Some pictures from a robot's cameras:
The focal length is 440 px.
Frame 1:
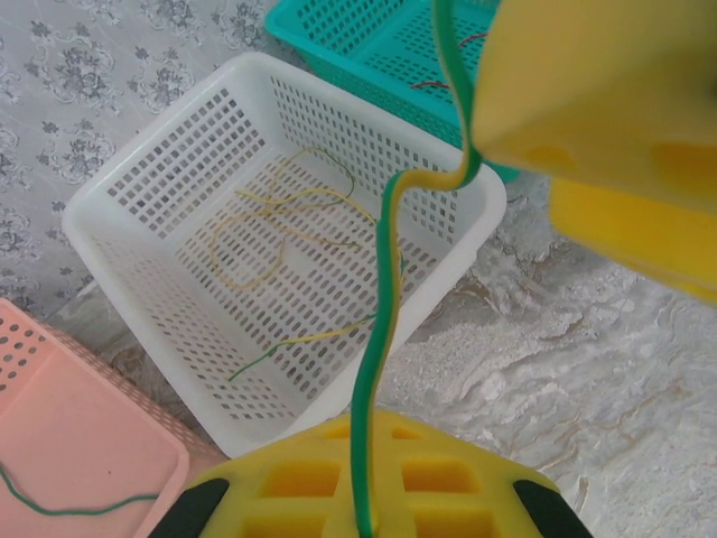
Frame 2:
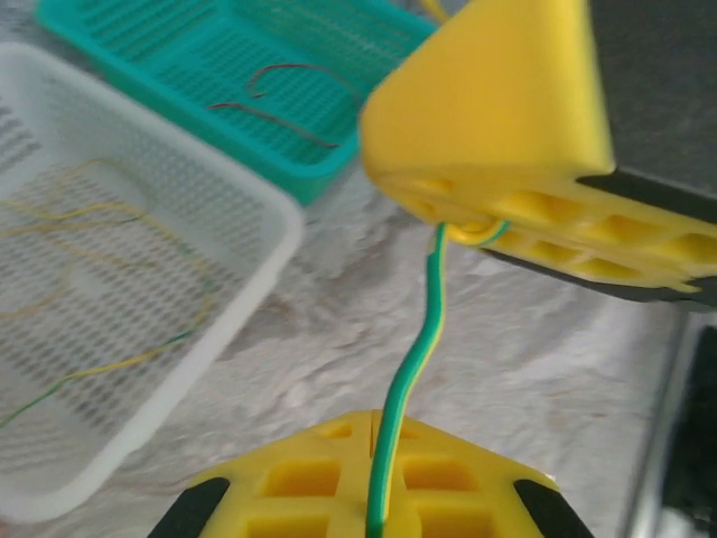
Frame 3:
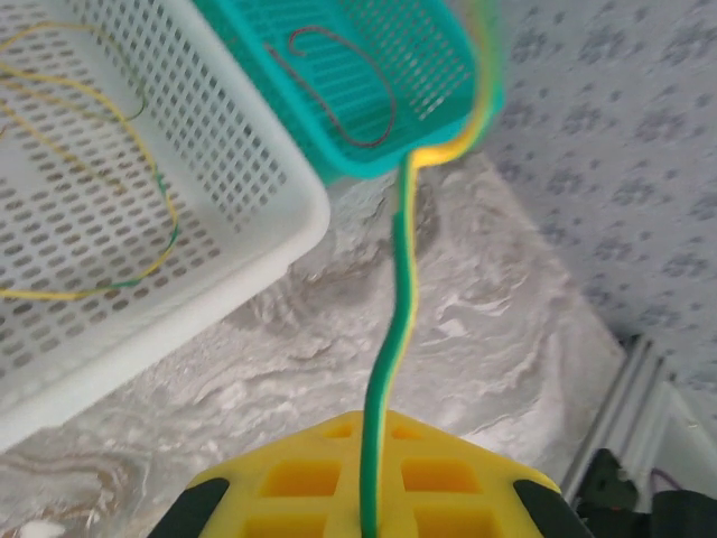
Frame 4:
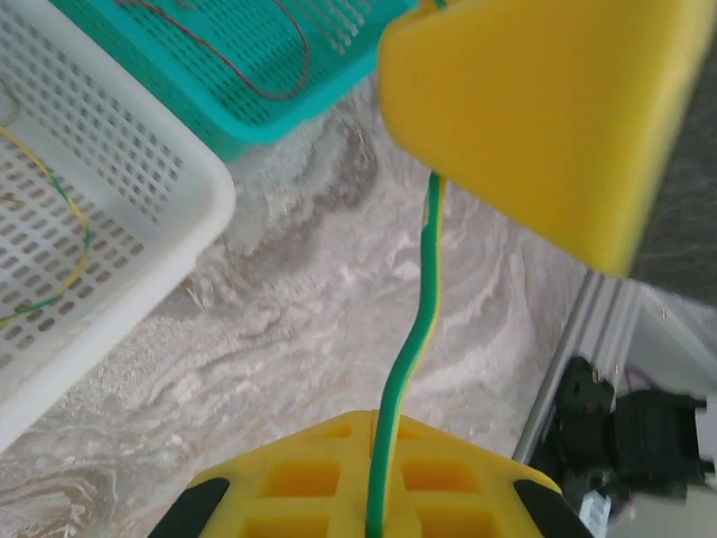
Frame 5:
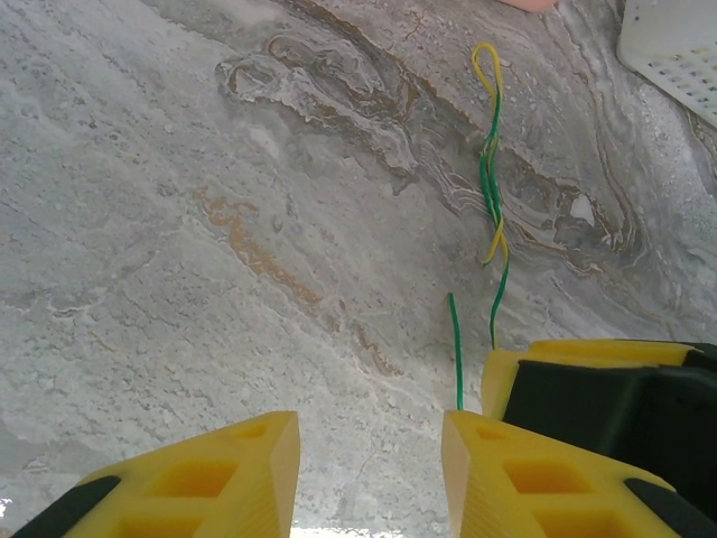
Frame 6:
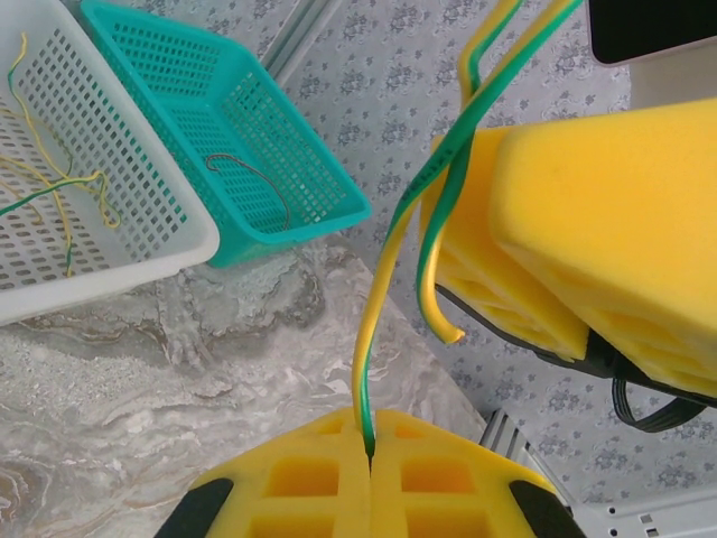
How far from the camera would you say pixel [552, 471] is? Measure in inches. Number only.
29.3
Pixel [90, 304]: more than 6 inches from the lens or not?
Yep
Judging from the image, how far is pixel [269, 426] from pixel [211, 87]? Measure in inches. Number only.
20.7
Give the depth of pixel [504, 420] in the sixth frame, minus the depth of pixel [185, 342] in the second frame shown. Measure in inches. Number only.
14.0
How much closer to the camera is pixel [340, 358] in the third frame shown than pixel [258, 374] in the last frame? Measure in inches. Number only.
3.2
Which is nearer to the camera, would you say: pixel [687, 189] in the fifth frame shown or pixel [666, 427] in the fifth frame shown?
pixel [666, 427] in the fifth frame shown
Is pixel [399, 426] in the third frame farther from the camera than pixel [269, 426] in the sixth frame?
Nope
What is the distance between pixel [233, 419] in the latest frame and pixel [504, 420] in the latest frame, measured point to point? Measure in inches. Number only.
19.8
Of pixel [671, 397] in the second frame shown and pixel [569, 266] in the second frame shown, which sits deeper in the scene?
pixel [671, 397] in the second frame shown
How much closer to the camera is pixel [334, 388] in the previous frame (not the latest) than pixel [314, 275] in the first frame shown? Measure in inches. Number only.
9.1
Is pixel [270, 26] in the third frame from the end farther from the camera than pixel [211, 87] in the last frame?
Nope
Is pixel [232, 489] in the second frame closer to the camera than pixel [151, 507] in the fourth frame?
Yep
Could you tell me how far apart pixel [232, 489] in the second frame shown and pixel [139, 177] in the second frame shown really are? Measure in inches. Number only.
17.1
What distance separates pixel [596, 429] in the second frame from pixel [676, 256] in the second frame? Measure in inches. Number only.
15.8
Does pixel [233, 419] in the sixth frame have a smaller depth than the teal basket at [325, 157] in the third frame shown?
Nope
